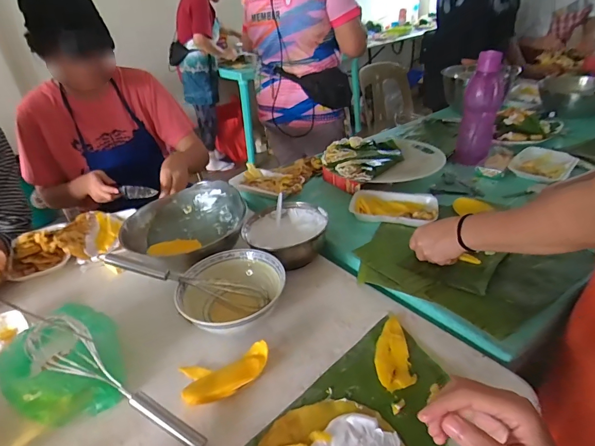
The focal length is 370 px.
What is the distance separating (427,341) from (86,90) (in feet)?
3.540

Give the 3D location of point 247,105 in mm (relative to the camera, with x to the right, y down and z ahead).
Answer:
(-370, -877, 2778)

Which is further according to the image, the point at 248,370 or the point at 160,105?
the point at 160,105

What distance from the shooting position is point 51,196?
1.112m

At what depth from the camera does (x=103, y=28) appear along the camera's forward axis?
944mm

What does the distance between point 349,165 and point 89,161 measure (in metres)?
0.773

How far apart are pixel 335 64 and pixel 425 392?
1225 mm

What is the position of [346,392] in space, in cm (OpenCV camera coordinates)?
(6.3, 21.9, 48.1)

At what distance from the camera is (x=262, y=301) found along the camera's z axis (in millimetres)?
619

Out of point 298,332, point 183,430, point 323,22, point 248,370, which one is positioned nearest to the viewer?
point 183,430

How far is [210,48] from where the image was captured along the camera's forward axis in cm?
259.7

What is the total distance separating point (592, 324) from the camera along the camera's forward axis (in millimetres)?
492

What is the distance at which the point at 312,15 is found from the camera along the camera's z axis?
49.60 inches

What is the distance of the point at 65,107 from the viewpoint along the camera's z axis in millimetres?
1051

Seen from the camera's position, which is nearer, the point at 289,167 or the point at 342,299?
the point at 342,299

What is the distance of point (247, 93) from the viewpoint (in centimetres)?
271.8

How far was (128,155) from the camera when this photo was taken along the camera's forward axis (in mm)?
1148

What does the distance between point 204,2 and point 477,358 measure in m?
2.694

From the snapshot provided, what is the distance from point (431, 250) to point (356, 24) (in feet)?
3.440

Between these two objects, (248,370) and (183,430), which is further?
(248,370)

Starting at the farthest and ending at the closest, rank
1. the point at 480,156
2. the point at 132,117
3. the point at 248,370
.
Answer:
the point at 132,117 > the point at 480,156 > the point at 248,370

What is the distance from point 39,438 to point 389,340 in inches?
18.76

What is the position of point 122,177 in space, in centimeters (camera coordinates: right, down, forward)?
(-53.9, -14.1, 115.3)
